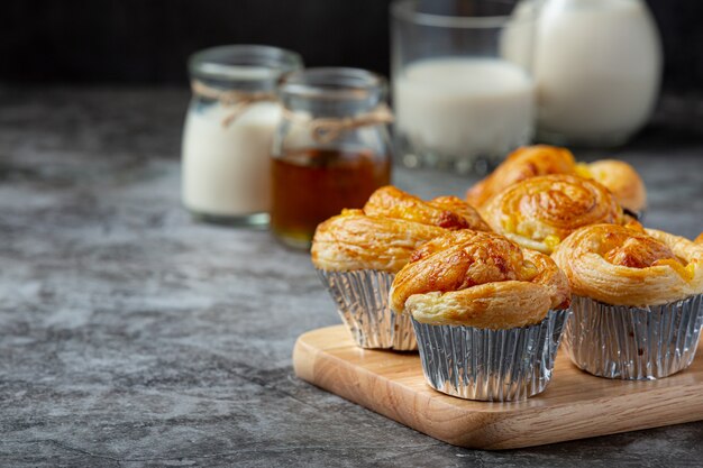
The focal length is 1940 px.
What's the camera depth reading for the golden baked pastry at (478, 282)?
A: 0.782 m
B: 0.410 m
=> A: 0.782 m
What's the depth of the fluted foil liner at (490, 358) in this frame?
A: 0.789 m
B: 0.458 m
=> A: 0.789 m
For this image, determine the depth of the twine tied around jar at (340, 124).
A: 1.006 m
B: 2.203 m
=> A: 1.006 m
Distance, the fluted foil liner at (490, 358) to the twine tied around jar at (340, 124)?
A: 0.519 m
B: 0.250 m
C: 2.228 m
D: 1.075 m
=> B: 0.250 m
